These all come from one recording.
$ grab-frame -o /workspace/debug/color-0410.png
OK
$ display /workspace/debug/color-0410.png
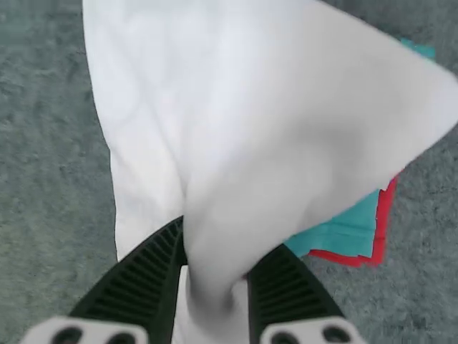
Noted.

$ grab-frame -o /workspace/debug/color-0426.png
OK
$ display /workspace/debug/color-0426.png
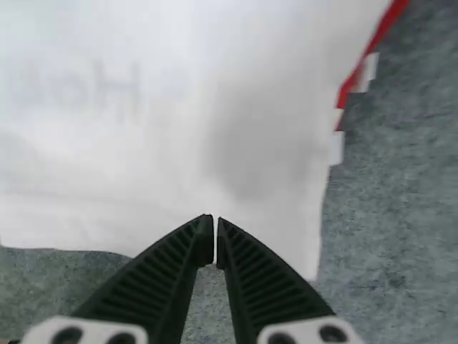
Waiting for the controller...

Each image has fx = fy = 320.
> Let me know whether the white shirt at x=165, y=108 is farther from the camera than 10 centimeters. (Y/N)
Y
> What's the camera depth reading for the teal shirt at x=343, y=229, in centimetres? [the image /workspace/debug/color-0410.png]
23.5 centimeters
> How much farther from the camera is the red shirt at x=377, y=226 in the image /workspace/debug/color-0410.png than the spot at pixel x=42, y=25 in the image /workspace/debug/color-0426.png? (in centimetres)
6.3 centimeters
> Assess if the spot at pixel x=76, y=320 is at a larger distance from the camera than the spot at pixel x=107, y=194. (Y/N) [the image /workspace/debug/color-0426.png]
N
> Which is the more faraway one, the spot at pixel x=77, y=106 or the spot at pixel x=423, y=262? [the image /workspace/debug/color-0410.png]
the spot at pixel x=423, y=262
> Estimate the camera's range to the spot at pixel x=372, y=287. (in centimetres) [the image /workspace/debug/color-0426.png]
25.5 centimeters
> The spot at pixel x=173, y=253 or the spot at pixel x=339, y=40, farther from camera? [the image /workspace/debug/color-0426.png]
the spot at pixel x=339, y=40
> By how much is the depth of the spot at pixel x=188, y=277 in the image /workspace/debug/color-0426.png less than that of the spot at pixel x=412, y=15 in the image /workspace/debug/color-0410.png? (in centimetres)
19.2 centimeters
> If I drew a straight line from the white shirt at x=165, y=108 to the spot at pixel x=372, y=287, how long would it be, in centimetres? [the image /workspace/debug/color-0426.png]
20.7 centimeters
